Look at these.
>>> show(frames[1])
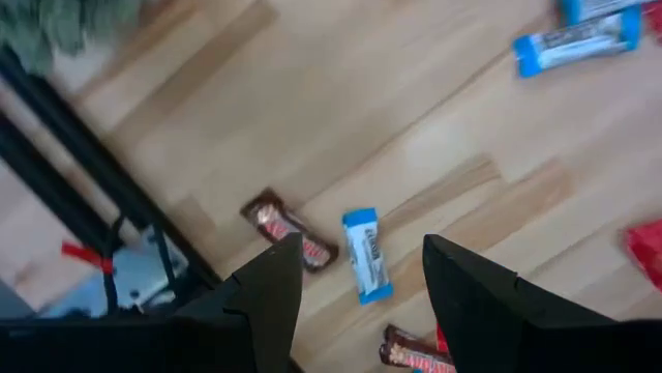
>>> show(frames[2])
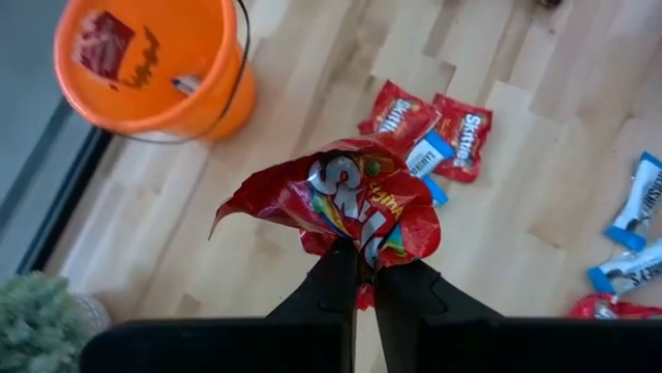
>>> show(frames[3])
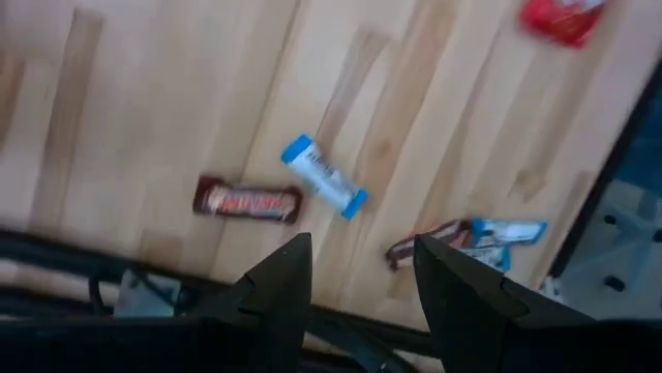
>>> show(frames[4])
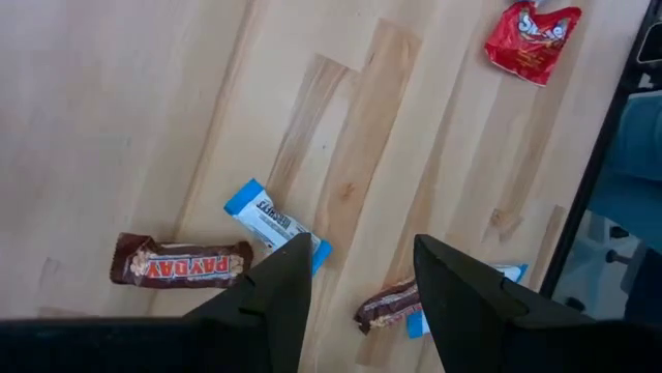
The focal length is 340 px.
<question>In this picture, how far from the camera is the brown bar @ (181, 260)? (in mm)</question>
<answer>240</answer>
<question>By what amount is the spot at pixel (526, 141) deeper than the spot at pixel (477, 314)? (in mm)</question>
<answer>264</answer>
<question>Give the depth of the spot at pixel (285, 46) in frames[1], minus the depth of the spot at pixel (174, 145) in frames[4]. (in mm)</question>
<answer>40</answer>
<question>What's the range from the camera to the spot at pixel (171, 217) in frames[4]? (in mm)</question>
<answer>255</answer>
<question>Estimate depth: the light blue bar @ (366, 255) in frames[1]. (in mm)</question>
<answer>306</answer>
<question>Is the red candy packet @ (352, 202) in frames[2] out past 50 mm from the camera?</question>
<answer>yes</answer>
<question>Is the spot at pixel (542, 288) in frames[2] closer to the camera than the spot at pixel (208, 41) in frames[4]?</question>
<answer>no</answer>
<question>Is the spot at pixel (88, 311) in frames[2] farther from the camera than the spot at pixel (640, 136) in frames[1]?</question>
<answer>yes</answer>
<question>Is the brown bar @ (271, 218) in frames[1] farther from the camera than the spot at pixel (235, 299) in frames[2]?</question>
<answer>no</answer>
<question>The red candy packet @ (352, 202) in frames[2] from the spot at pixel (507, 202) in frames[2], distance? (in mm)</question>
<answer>302</answer>
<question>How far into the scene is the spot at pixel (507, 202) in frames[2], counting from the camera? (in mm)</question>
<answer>346</answer>
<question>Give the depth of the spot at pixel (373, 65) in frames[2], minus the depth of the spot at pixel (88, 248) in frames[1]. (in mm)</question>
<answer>74</answer>
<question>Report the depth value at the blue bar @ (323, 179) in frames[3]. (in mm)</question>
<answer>309</answer>
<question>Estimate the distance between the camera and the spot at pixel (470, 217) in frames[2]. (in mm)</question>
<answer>349</answer>
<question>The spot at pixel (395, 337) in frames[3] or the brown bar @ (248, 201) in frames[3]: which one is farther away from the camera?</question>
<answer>spot at pixel (395, 337) in frames[3]</answer>
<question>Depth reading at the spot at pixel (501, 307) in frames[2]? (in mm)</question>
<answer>332</answer>
